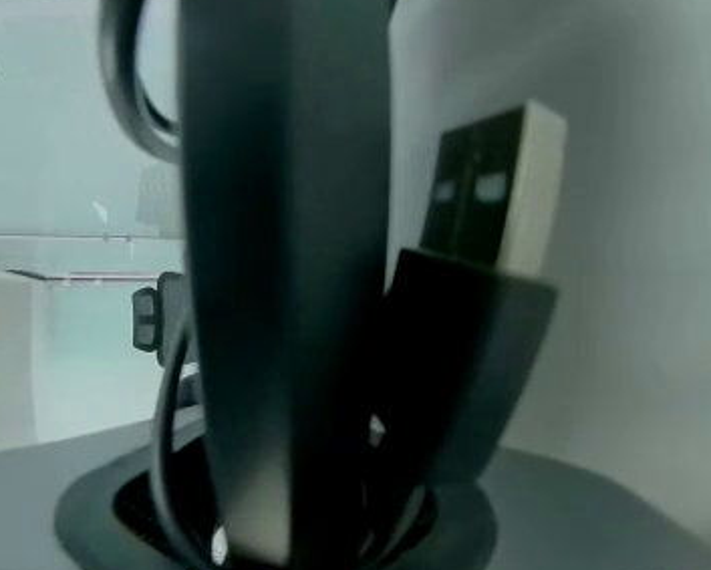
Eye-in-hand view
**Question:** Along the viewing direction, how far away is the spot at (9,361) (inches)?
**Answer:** around 70.9in

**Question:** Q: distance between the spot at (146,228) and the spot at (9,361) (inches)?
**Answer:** around 114.7in

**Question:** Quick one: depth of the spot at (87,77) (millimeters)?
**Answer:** around 244mm

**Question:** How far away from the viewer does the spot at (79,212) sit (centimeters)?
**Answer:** around 67.3cm

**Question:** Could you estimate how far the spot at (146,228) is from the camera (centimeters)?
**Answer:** around 93.5cm

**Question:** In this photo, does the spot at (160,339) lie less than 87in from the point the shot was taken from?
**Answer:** yes

